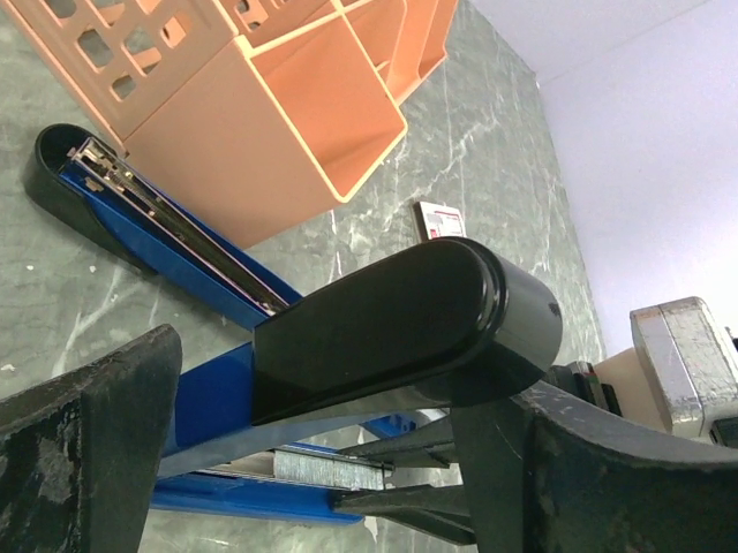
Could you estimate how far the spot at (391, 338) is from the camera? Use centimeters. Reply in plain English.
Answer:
It's roughly 8.9 cm from the lens.
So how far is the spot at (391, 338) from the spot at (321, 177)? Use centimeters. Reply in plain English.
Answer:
I'd say 10.8 cm.
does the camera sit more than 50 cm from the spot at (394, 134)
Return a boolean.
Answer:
False
